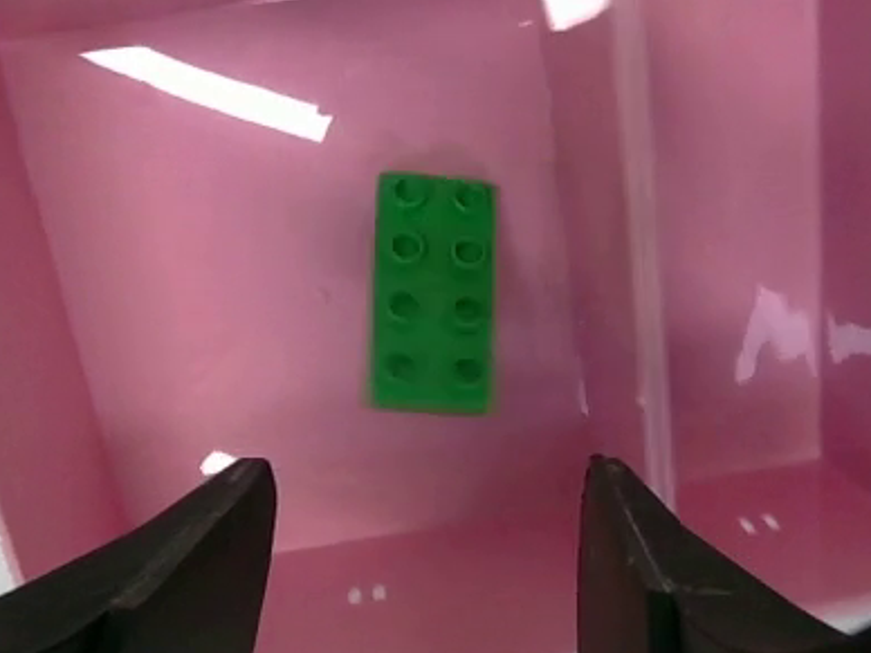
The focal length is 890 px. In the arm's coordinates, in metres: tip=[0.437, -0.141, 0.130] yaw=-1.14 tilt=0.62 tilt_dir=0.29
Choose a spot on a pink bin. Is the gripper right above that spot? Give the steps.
Pink bin: pixel (710, 72)
Spot straight below the gripper: (374, 355)
Offset right in the picture ≈ 0.092 m
Offset up in the picture ≈ 0.075 m
Picture right, in the arm's axes = (cos(yaw), sin(yaw)) = (cos(-1.14), sin(-1.14)) = (0.418, -0.909)
Picture up, in the arm's axes = (-sin(yaw), cos(yaw)) = (0.909, 0.418)
Move = offset right · picture right + offset up · picture up = 0.092 · (0.418, -0.909) + 0.075 · (0.909, 0.418) = (0.107, -0.052) m
New position = tip + move = (0.437, -0.141) + (0.107, -0.052) = (0.544, -0.193) m
Distance to move = √(0.107² + (-0.052)²) = 0.119 m
Lined up (within 0.02 m)? 0.119 ≥ 0.02, so no
